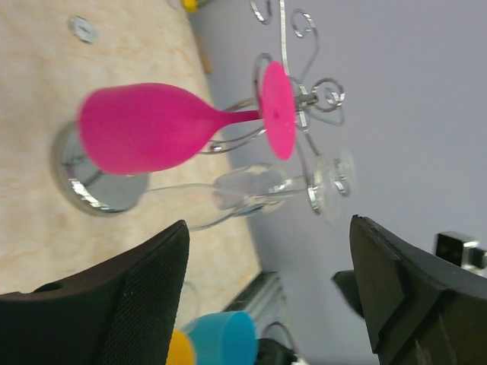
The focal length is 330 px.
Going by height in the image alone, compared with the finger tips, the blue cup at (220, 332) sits lower.
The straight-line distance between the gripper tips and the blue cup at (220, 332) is 31.9 centimeters.
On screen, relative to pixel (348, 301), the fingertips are higher.
